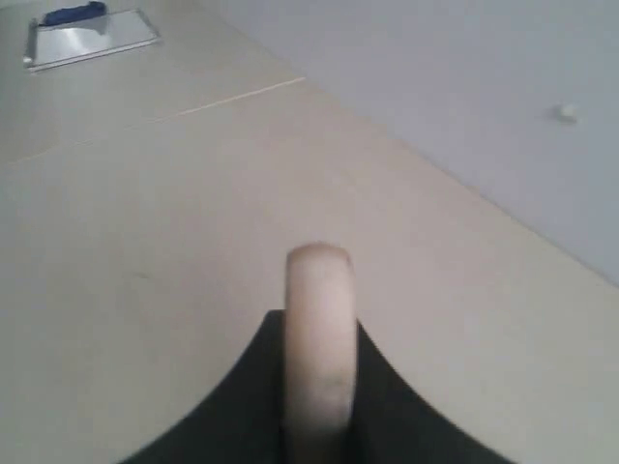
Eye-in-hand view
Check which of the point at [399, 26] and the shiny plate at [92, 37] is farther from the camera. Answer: shiny plate at [92, 37]
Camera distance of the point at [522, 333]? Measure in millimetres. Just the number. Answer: 381
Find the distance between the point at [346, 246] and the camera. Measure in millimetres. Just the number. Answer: 485
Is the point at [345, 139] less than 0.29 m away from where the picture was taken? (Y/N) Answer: N
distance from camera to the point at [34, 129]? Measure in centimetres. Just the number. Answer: 80.5
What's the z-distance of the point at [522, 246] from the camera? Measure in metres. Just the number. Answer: 0.456
